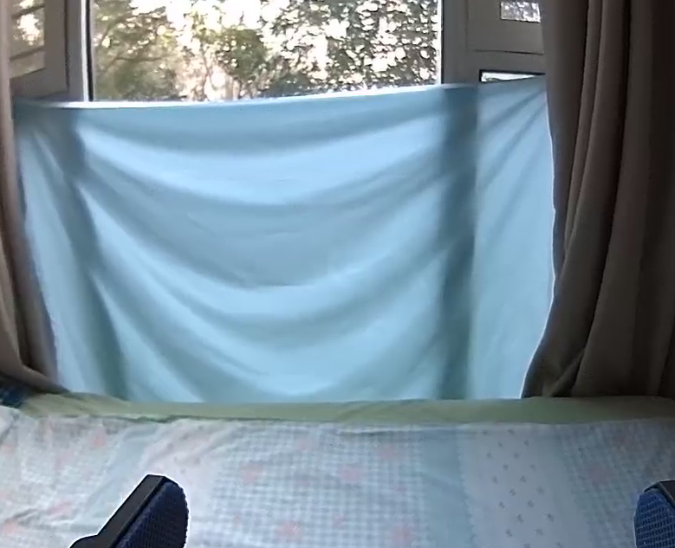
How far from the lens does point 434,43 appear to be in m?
1.080

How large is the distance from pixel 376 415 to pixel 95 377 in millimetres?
863

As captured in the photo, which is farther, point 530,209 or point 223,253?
point 223,253

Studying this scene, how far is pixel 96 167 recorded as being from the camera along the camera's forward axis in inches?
46.98

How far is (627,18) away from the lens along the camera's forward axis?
29.56 inches

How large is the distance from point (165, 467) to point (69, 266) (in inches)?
26.16

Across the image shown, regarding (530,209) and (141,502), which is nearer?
(141,502)

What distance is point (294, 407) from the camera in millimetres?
1064

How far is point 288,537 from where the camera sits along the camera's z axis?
74.0cm

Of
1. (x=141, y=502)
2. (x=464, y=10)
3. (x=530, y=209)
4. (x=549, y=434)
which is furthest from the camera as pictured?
(x=530, y=209)

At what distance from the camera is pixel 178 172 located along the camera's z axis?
1176 millimetres

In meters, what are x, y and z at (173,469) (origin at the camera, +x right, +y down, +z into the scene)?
(-0.309, 0.347, 0.901)

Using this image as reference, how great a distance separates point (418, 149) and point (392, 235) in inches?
7.74

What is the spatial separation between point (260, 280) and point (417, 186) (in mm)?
414

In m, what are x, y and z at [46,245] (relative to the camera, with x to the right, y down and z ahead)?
(-0.781, -0.094, 1.277)

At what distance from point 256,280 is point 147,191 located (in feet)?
1.103

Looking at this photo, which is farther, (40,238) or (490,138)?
(40,238)

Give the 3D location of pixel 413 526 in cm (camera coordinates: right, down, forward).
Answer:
(10.8, 38.1, 73.7)

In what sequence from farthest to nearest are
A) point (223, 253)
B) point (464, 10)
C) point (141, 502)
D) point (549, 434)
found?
1. point (223, 253)
2. point (464, 10)
3. point (549, 434)
4. point (141, 502)

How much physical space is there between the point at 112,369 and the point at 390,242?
32.93 inches

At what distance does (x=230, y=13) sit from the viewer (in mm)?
1097

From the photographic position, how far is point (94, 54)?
115.2cm

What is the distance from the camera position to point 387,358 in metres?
1.270
